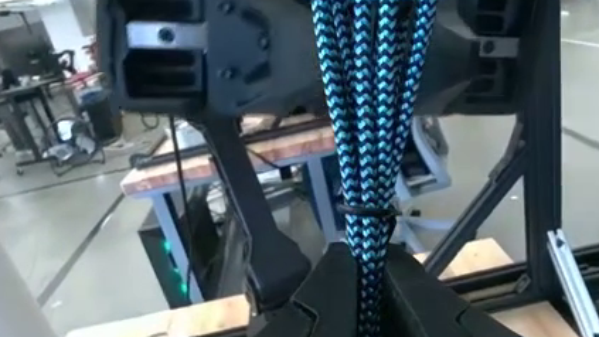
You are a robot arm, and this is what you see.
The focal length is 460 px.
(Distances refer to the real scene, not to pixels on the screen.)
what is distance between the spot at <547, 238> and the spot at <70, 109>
~19.3 feet
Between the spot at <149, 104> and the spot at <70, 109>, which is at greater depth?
The spot at <70, 109>
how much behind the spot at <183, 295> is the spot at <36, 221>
~6.5 feet
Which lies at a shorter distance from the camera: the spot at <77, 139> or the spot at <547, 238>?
The spot at <547, 238>
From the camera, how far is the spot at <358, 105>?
~0.3 feet
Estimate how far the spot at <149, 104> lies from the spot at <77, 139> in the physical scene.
~18.8 feet
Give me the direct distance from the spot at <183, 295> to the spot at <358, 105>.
~7.3 feet
